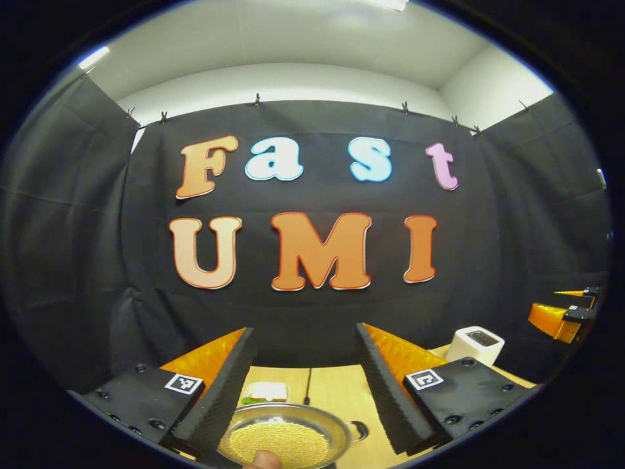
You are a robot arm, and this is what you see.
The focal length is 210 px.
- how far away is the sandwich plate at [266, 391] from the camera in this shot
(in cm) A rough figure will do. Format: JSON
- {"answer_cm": 48}
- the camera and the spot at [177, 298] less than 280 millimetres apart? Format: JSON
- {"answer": false}
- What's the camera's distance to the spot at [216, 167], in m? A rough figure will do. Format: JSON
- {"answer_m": 0.78}
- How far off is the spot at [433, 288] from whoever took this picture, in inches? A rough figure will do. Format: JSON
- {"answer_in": 29}
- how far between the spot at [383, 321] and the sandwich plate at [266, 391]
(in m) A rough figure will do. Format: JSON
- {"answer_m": 0.51}
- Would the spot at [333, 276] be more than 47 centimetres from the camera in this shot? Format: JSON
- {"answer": true}
